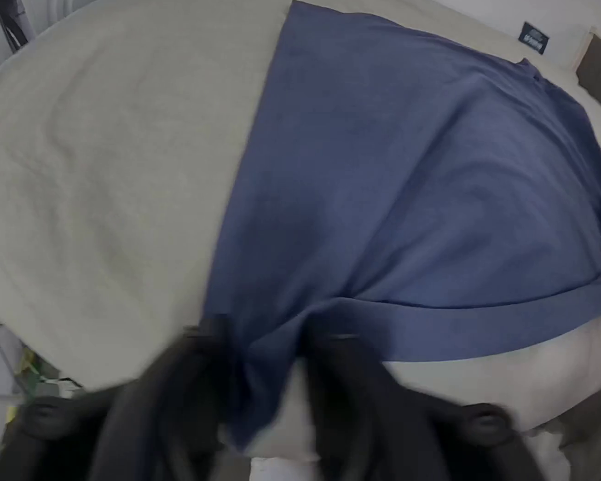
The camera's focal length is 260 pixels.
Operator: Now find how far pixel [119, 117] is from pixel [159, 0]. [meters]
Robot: roughly 0.435 m
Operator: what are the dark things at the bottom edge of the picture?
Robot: the gripper's fingers
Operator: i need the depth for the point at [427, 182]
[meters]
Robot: roughly 0.188 m
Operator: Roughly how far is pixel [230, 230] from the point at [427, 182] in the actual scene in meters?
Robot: roughly 0.150 m
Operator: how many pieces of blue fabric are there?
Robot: one
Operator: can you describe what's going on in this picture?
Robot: a robot gripper is at the bottom of the view, holding the edge of a piece of blue fabric. the fabric is spread out with some folds over a pale, cream-coloured surface with a rounded edge. bits of clutter are visible around the sides.
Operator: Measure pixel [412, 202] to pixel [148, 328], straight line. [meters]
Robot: roughly 0.183 m
